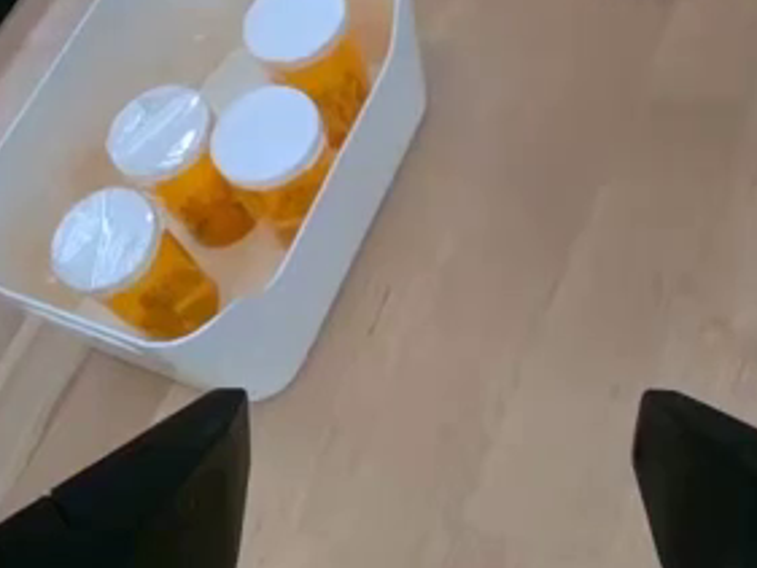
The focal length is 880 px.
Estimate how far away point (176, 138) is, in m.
0.356
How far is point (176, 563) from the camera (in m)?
0.081
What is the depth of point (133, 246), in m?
0.337
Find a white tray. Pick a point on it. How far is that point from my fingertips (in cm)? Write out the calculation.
Where the fingertips would meet: pixel (438, 444), depth ~ 11.0 cm
White tray: pixel (162, 25), depth ~ 42.9 cm
Ahead = object depth - fingertip depth = 42.9 - 11.0 = 31.9 cm
Right of the fingertips ~ -10.6 cm
Down from the fingertips ~ -15.1 cm
Distance = sqrt(ahead**2 + right**2 + down**2) = sqrt(31.9**2 + (-10.6)**2 + (-15.1)**2) = 36.9 cm
